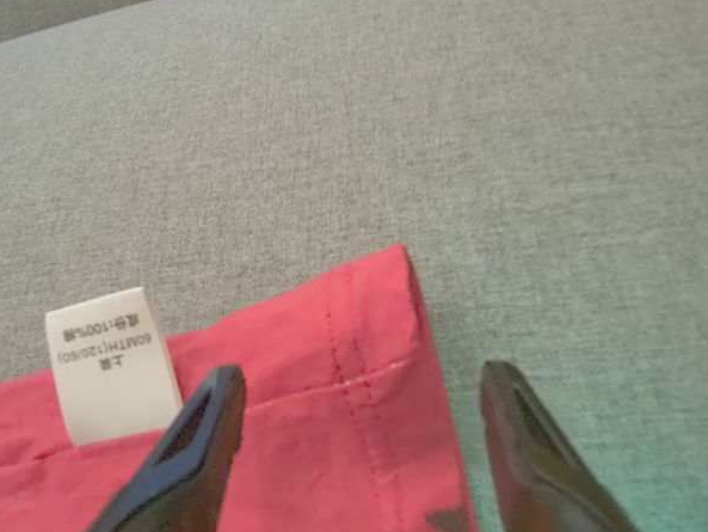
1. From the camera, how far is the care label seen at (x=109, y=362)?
14.4 cm
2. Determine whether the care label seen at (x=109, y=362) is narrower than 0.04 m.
Yes
